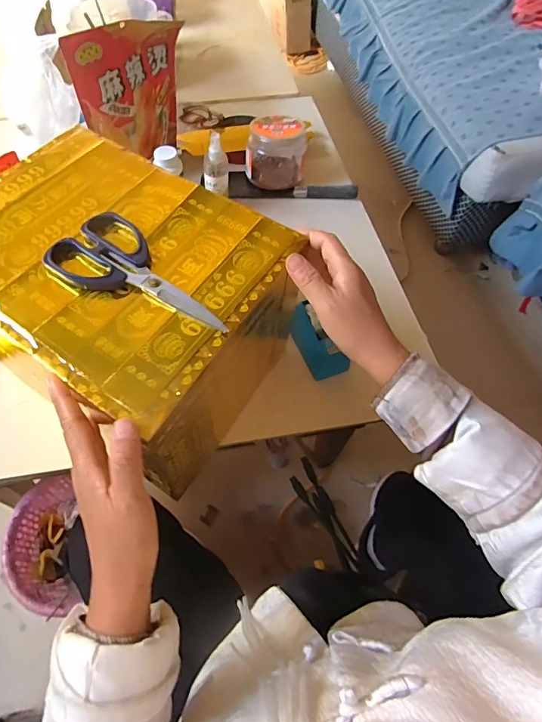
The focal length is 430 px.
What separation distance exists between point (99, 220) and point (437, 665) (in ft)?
1.456

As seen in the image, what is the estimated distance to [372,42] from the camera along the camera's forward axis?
4.637 feet

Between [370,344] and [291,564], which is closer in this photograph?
[370,344]

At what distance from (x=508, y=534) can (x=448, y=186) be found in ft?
3.619

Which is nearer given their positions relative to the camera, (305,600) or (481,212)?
(305,600)

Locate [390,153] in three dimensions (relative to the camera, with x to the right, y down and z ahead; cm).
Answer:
(42.0, -74.3, 149.1)

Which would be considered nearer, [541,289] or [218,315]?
[218,315]

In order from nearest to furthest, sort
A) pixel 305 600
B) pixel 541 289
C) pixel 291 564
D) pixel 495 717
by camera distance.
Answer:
pixel 495 717, pixel 305 600, pixel 291 564, pixel 541 289

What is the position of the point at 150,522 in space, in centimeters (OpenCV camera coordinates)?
(-9.0, 11.6, 32.2)

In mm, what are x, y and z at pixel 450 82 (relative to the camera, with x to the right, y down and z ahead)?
(516, -807, 1202)

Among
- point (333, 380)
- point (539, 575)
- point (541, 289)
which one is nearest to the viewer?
point (539, 575)

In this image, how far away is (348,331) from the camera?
392mm

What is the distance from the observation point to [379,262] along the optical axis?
0.734 metres

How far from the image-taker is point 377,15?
1398mm

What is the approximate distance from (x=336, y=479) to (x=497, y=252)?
86.1cm

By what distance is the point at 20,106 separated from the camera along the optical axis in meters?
0.691

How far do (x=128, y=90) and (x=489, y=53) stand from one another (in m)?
1.119

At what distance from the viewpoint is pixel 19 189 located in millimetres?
436

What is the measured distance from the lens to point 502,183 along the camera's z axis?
109.8 cm

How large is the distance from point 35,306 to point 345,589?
0.487 m

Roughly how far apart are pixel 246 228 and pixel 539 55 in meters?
1.324

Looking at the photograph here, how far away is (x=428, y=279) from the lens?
149.4 cm

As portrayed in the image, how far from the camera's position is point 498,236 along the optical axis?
130.5 cm
